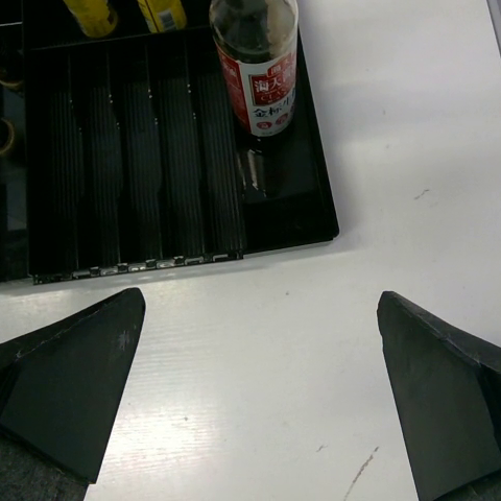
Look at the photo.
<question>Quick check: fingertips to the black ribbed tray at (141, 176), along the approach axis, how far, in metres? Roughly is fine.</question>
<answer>0.26 metres</answer>
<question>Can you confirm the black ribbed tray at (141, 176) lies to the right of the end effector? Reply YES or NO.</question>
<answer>NO</answer>
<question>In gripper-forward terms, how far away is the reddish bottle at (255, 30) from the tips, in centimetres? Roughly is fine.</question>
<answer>21 centimetres</answer>
